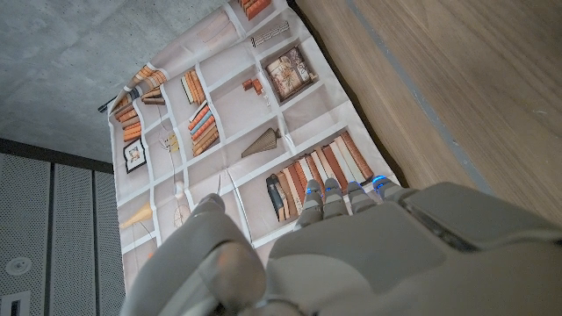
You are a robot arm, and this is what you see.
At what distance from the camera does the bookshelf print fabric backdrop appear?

25.6in.

